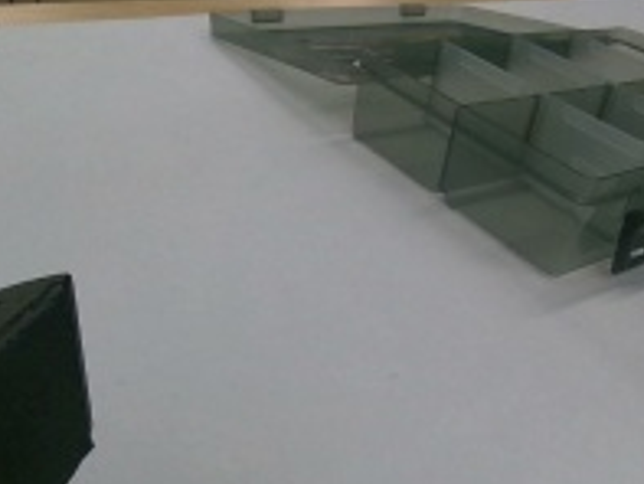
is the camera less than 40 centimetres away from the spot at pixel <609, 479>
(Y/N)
Y
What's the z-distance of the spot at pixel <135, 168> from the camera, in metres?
Roughly 0.283 metres from the viewpoint.
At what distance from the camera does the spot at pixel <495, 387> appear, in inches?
7.9 inches, roughly.
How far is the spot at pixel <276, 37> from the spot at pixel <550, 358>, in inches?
Approximately 10.2 inches.
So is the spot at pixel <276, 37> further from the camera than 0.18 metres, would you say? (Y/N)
Y
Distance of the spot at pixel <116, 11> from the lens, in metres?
I'd say 0.503 metres.
